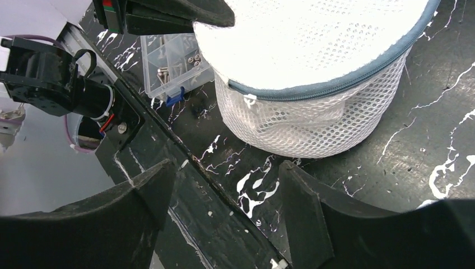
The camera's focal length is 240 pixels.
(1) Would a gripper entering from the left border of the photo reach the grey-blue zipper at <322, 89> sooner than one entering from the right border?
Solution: no
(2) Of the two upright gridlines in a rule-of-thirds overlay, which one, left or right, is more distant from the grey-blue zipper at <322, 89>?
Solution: left
